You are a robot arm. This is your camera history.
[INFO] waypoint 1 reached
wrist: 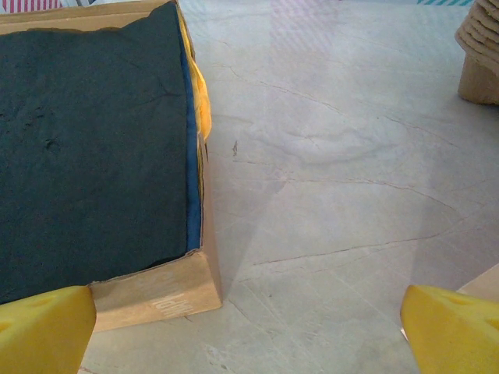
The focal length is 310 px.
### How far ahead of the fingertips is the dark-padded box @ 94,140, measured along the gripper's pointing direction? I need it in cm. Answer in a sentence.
Depth-wise, along the approach, the dark-padded box @ 94,140 lies in front of the fingers by 7.7cm.

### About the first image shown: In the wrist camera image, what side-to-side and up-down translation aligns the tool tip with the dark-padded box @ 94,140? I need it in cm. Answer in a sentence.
Getting the TCP in line with the dark-padded box @ 94,140 takes 7.5cm left and 2.8cm up.

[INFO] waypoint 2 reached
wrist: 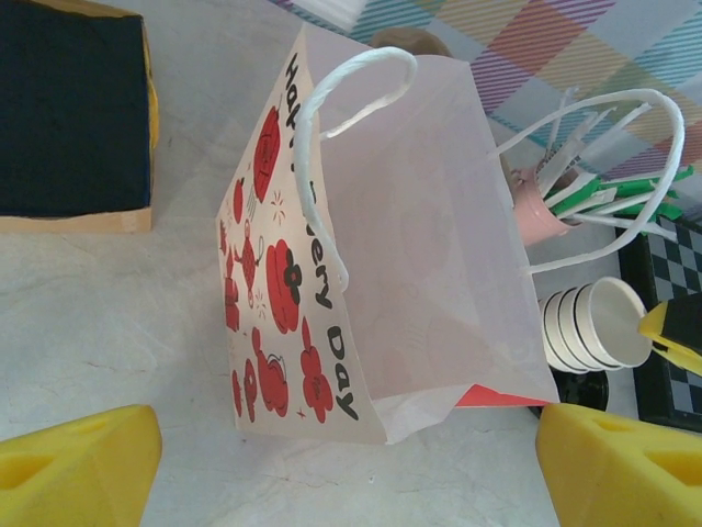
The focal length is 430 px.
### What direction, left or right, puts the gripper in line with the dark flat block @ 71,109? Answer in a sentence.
To grasp the dark flat block @ 71,109, the jaws have to slide left.

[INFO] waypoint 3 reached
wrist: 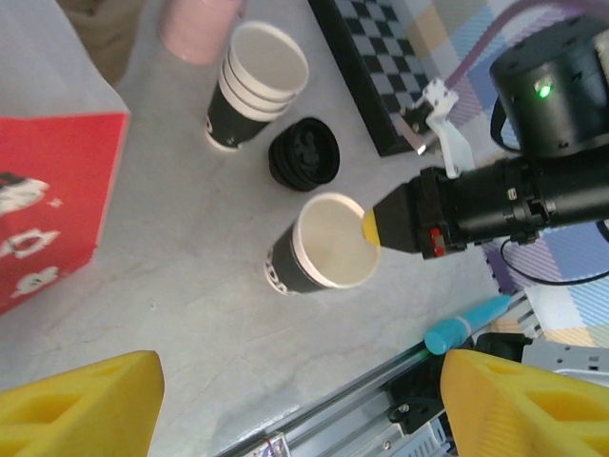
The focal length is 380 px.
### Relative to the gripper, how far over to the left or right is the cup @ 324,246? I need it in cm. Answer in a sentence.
The arm's lateral step to align the jaws with the cup @ 324,246 is 2.4cm right.

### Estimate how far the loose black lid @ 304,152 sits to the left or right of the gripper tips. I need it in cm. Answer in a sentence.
The side-to-side move that centers the gripper on the loose black lid @ 304,152 is 0.7cm right.

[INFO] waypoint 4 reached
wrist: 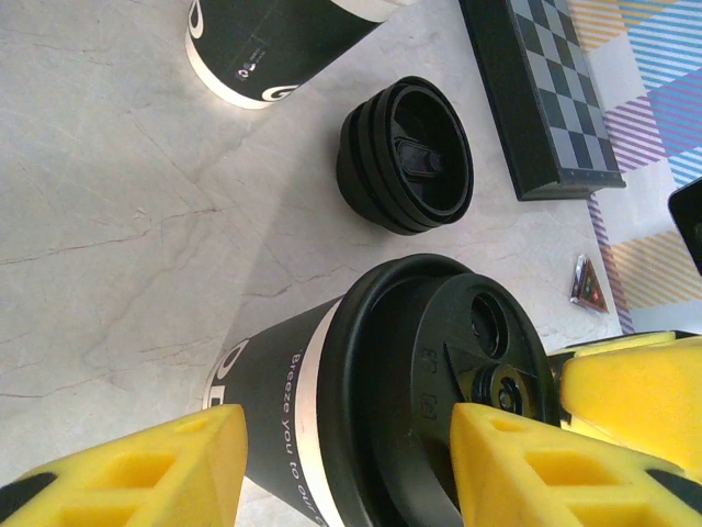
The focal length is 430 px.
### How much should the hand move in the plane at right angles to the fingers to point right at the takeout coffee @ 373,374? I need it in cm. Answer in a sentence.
Aiming the tool tip at the takeout coffee @ 373,374 without moving forward requires 0.6cm right and 0.3cm up.

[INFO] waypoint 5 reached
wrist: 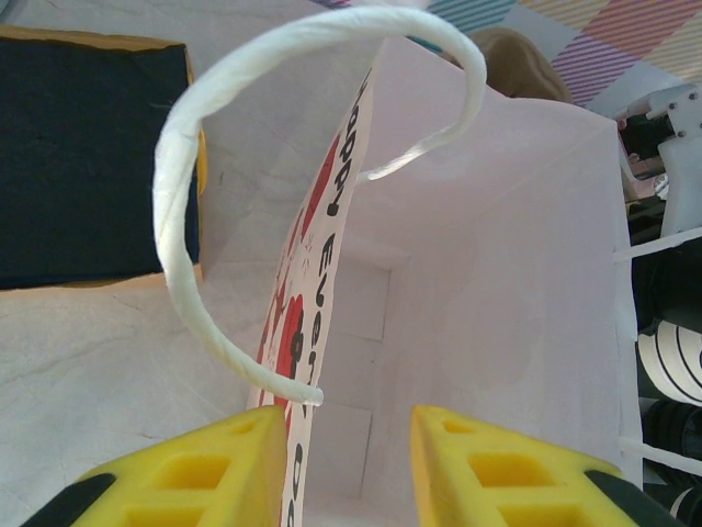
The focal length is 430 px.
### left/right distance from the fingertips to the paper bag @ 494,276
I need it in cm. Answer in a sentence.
Relative to the jaws, the side-to-side position of the paper bag @ 494,276 is 8.6cm right.

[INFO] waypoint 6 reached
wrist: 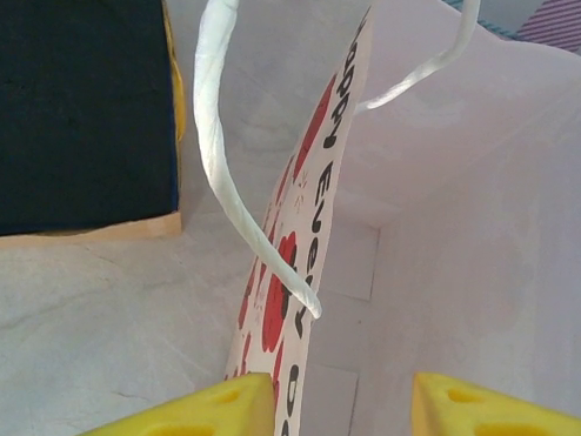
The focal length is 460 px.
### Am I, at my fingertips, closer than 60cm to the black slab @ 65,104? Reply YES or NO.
YES

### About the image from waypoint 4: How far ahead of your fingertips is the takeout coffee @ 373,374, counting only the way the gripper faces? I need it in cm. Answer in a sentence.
In the gripper's forward direction, the gap from the tips to the takeout coffee @ 373,374 measures 1.5cm.

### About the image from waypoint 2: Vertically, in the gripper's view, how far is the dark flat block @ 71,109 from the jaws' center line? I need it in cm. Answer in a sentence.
From the hand camera's perspective, the dark flat block @ 71,109 is offset from the gripper centerline by 3.0cm up.

